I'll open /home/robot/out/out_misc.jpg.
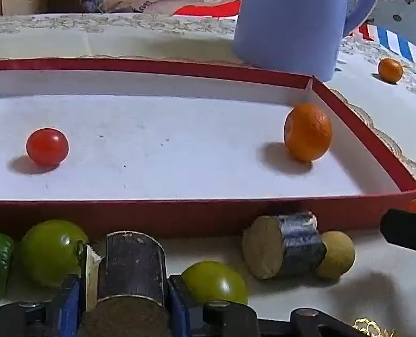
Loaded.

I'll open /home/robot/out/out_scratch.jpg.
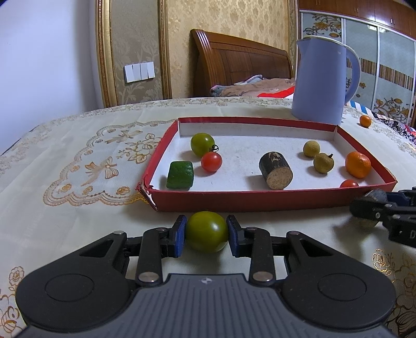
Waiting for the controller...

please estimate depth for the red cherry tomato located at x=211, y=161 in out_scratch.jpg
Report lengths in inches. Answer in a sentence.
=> It's about 9.4 inches away.
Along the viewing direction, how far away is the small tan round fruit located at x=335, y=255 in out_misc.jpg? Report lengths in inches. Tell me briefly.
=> 8.6 inches from the camera.
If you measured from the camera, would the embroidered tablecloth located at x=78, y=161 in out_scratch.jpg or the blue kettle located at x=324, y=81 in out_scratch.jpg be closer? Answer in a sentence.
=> It's the embroidered tablecloth.
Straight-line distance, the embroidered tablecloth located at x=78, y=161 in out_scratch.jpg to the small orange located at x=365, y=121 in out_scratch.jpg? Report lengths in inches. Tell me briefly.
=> About 29.8 inches, straight-line.
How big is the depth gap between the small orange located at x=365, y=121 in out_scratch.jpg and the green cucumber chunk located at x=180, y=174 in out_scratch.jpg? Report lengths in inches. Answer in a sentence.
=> Depth difference is 9.2 inches.
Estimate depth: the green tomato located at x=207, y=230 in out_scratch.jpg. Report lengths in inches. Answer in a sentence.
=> It's roughly 5.1 inches from the lens.
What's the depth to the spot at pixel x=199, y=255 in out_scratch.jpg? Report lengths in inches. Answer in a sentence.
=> It's roughly 6.0 inches from the lens.
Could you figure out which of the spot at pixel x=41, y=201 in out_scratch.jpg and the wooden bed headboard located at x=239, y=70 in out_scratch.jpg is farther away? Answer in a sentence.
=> The wooden bed headboard located at x=239, y=70 in out_scratch.jpg is more distant.
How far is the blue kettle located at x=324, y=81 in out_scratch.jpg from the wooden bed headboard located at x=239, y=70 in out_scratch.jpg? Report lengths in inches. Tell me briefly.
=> Looks like 45.6 inches.
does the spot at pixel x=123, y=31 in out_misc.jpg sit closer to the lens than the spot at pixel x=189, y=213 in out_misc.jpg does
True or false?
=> False.
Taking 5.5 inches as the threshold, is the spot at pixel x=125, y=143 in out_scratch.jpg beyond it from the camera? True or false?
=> True.
